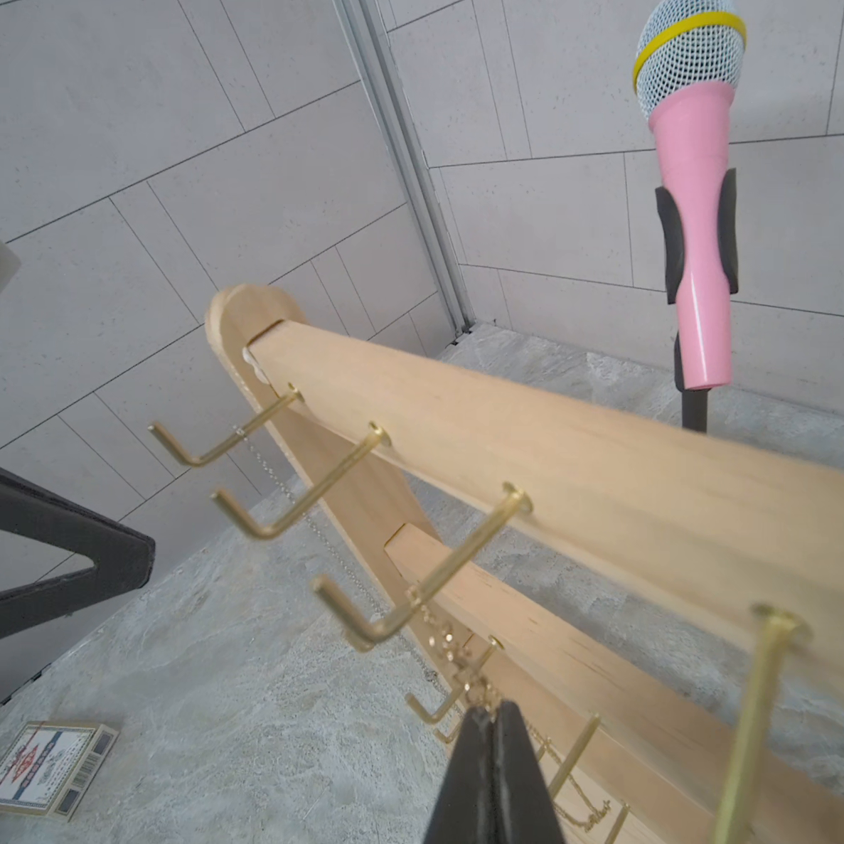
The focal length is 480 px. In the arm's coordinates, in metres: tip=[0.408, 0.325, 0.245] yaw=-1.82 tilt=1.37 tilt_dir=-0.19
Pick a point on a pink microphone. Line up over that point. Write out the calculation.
Pink microphone: pixel (692, 42)
Going straight down, the gripper lands at: (492, 724)
Gap right in the picture: about 0.115 m
Gap up in the picture: about 0.238 m
Picture right, in the arm's axes = (cos(yaw), sin(yaw)) = (cos(-1.82), sin(-1.82)) = (-0.247, -0.969)
Picture up, in the arm's axes = (-sin(yaw), cos(yaw)) = (0.969, -0.247)
Move = gap right * picture right + gap up * picture up = 0.115 * (-0.247, -0.969) + 0.238 * (0.969, -0.247) = (0.202, -0.170) m
Target = tip + move = (0.408, 0.325) + (0.202, -0.170) = (0.610, 0.155) m
Length of the move = sqrt(0.202^2 + (-0.170)^2) = 0.264 m
Lined up before the move (within 0.02 m)? 0.264 >= 0.02, so no
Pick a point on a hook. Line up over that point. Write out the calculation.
Hook: pixel (375, 436)
Going straight down, the gripper lands at: (492, 724)
Gap right in the picture: about -0.015 m
Gap up in the picture: about 0.043 m
Picture right, in the arm's axes = (cos(yaw), sin(yaw)) = (cos(-1.82), sin(-1.82)) = (-0.247, -0.969)
Picture up, in the arm's axes = (-sin(yaw), cos(yaw)) = (0.969, -0.247)
Move = gap right * picture right + gap up * picture up = -0.015 * (-0.247, -0.969) + 0.043 * (0.969, -0.247) = (0.045, 0.004) m
Target = tip + move = (0.408, 0.325) + (0.045, 0.004) = (0.453, 0.329) m
Length of the move = sqrt(0.045^2 + 0.004^2) = 0.045 m
Lined up before the move (within 0.02 m)? 0.045 >= 0.02, so no
